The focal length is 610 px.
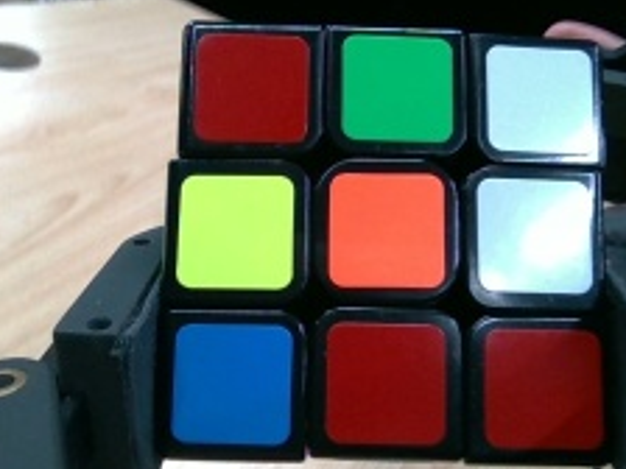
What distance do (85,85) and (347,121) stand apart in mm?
387

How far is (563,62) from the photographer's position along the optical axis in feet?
0.289

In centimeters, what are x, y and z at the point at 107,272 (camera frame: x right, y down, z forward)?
(-3.0, 0.6, 8.7)

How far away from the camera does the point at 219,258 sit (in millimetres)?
84

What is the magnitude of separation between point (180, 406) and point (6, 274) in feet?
0.689

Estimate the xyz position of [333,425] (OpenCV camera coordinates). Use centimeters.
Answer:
(0.3, 2.6, 8.1)

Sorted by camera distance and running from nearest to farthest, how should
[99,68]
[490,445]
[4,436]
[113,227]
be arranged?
[4,436], [490,445], [113,227], [99,68]

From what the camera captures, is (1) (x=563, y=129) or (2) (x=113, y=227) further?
(2) (x=113, y=227)

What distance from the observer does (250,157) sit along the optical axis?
87mm

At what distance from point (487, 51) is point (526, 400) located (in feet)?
0.161

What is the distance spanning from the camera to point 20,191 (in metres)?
0.309

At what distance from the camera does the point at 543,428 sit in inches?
3.16

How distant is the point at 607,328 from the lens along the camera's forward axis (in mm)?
83

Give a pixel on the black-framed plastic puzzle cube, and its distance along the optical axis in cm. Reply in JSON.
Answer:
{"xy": [389, 238], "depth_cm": 8.4}

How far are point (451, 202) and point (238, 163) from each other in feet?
0.099

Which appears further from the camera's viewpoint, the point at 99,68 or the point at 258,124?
the point at 99,68

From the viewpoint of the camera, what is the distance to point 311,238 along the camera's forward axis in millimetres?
85

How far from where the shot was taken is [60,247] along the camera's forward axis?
0.281 meters
